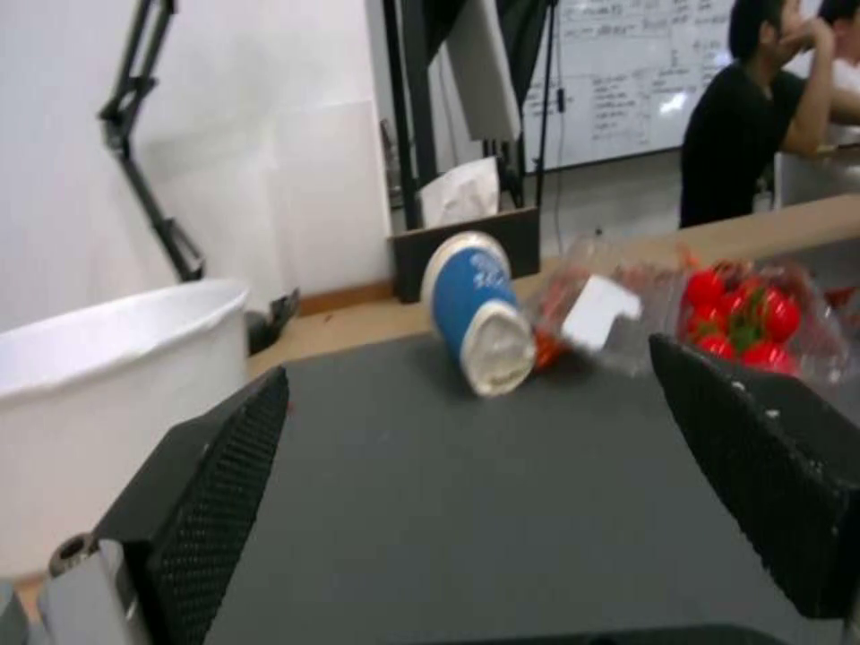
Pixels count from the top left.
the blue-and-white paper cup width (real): 7.3 cm.
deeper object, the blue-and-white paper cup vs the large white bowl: The blue-and-white paper cup.
